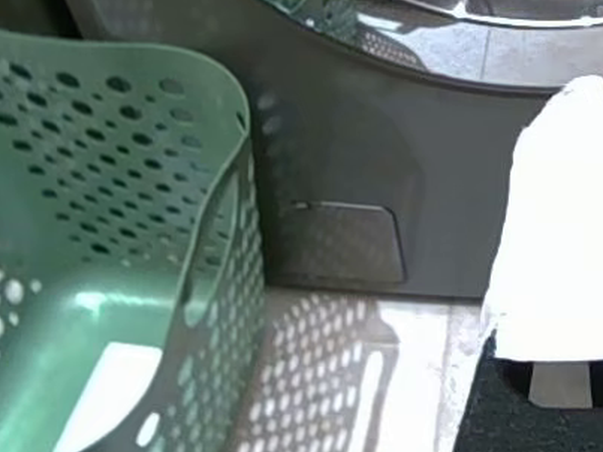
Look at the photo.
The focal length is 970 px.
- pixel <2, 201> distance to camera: 88.2 cm
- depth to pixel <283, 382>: 87.3 cm
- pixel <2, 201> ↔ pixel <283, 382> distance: 27.4 cm
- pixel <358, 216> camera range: 81.3 cm
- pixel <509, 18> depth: 58.6 cm
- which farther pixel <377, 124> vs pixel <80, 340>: Pixel <80, 340>
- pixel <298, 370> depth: 87.6 cm
